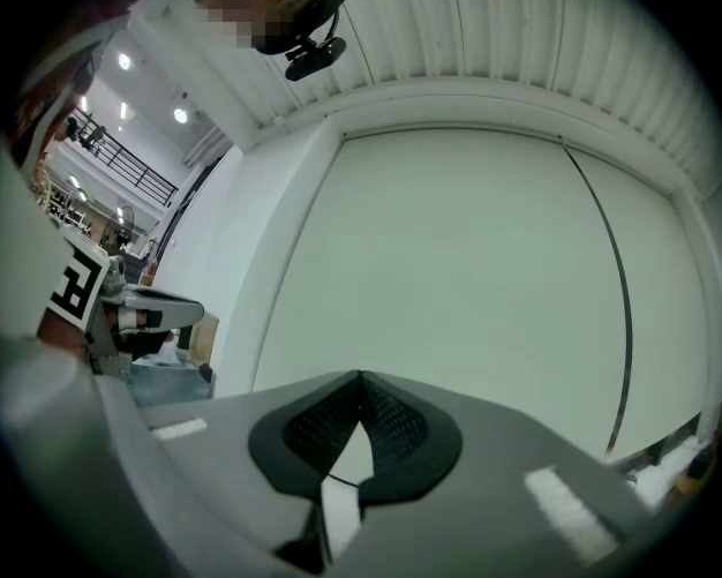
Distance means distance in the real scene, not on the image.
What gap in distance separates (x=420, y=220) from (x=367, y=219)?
25.1cm

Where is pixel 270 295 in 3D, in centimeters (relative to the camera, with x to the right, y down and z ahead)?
(-45.2, 3.6, 81.0)

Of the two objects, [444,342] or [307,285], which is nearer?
[444,342]

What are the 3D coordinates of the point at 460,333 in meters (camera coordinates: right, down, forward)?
(0.339, 0.154, 0.537)

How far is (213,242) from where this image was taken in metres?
0.935

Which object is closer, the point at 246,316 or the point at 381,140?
the point at 246,316

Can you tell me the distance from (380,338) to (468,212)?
652 millimetres

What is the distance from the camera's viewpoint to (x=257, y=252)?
717 millimetres

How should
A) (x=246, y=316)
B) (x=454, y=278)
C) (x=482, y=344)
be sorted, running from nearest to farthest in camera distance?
(x=482, y=344), (x=454, y=278), (x=246, y=316)

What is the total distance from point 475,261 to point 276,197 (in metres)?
0.980

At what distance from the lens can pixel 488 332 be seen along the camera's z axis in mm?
506

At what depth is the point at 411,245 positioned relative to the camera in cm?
69.3

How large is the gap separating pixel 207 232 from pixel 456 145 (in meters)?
1.863

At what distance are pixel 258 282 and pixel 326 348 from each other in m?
0.441

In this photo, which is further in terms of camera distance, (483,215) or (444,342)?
(483,215)

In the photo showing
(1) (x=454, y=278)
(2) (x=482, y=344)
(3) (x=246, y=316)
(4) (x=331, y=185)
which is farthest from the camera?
(4) (x=331, y=185)

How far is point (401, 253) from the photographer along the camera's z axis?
0.695 metres

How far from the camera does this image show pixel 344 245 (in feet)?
2.629

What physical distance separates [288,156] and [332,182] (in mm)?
406

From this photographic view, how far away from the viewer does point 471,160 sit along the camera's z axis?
726 mm

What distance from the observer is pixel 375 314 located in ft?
2.148

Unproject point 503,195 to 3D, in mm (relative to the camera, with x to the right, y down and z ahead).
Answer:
(669, -433, 616)

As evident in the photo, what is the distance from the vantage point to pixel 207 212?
4.068 ft
